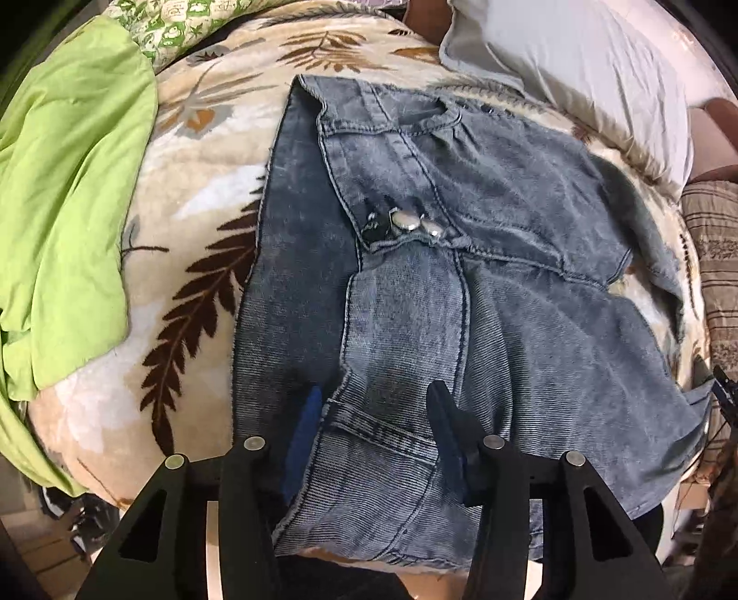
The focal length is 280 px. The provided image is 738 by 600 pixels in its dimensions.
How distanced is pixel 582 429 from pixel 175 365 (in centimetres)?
27.9

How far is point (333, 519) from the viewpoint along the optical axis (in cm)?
11.9

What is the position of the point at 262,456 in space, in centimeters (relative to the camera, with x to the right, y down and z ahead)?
(-3.1, 4.2, 7.1)

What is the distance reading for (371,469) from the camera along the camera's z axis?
12.7 cm

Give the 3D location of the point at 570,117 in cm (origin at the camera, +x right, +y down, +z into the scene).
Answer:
(36.8, -35.6, 34.0)

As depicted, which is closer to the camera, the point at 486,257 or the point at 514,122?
the point at 486,257

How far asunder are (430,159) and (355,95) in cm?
10.9

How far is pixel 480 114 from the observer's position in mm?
255

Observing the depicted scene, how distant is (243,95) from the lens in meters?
0.231

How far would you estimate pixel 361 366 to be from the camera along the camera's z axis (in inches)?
5.55

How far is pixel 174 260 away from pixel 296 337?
11.0 centimetres

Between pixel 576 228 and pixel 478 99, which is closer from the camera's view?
pixel 576 228

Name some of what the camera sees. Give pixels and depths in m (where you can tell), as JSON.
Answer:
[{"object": "grey pillow", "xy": [577, 60]}, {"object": "leaf-patterned blanket", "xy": [194, 259], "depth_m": 0.167}, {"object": "green sheet", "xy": [60, 185]}]

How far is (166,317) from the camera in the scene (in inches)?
6.04

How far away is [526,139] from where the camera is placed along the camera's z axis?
0.263 meters

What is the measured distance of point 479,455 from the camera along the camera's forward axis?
0.074 metres

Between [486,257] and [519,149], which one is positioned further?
[519,149]

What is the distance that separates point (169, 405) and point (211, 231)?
12.0 centimetres
